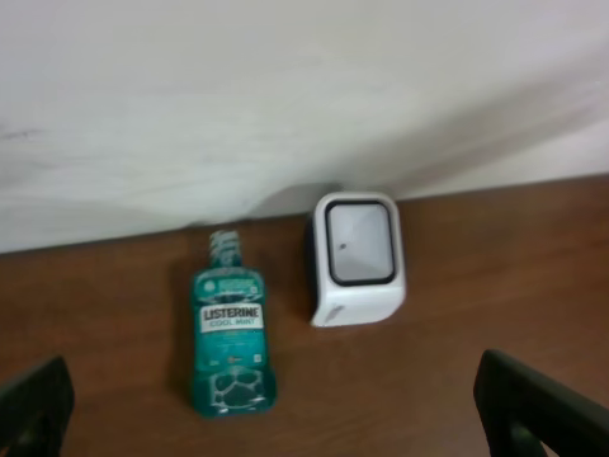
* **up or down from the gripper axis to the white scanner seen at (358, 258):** down
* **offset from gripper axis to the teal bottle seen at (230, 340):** left by 4.2 cm and down by 18.7 cm
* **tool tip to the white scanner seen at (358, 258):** 32.5 cm
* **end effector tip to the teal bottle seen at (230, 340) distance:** 29.5 cm
